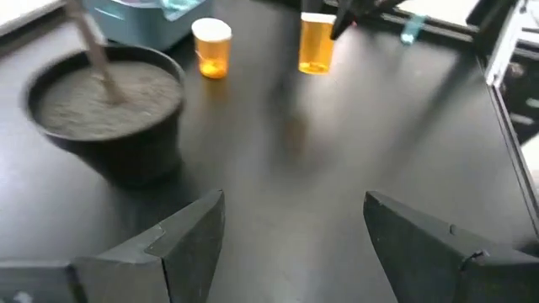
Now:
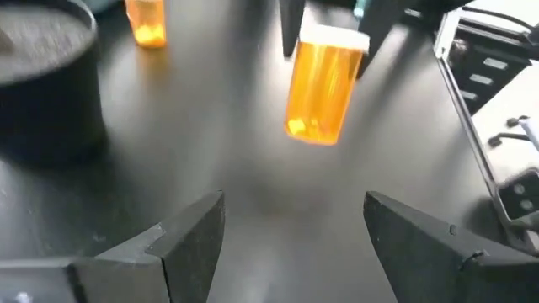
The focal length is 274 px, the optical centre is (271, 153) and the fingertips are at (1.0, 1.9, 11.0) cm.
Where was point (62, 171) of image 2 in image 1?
[148, 192]
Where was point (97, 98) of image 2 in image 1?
[177, 134]
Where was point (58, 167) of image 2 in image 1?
[144, 187]
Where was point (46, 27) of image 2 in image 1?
[147, 82]
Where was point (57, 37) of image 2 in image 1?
[156, 90]
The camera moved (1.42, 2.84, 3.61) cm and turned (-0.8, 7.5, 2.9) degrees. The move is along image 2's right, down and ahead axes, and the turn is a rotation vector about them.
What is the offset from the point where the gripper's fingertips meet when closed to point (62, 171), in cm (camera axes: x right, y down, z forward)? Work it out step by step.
In image 1: (148, 192)
Lens distortion: small
With the camera's turn undone = (148, 192) rotated by (0.8, -7.5, -2.9) degrees = (105, 198)
Shift in x = 105 - 62 = 43 px
Pixels from centre = 105 - 271 = -166 px
Depth = (focal length * move right - pixels from centre * move ahead) / shift = (274 * 1.42 - (-166) * 3.61) / 43 = (389.08 - (-599.26)) / 43 = 988.34 / 43 = 23.0 cm
Right of the camera ~ -17.8 cm
Down from the camera ~ 1.5 cm
From the fingertips = (right, down, depth) - fingertips = (-17.8, 1.5, 23.0) - (1.0, 1.9, 11.0) = (-18.8, -0.4, 12.0) cm
Between the fingers? no
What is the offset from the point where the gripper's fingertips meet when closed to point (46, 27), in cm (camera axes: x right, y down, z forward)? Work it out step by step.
In image 1: (147, 82)
Lens distortion: small
With the camera's turn undone = (147, 82) rotated by (0.8, -7.5, -2.9) degrees = (96, 80)
Shift in y = 80 - 27 = 53 px
Pixels from centre = 80 - 153 = -73 px
Depth = (focal length * move down - pixels from centre * move ahead) / shift = (274 * 2.84 - (-73) * 3.61) / 53 = (778.16 - (-263.53)) / 53 = 1041.69 / 53 = 19.7 cm
Right of the camera ~ -16.4 cm
Down from the camera ~ -9.2 cm
From the fingertips = (right, down, depth) - fingertips = (-16.4, -9.2, 19.7) - (1.0, 1.9, 11.0) = (-17.4, -11.1, 8.7) cm
Between the fingers? no
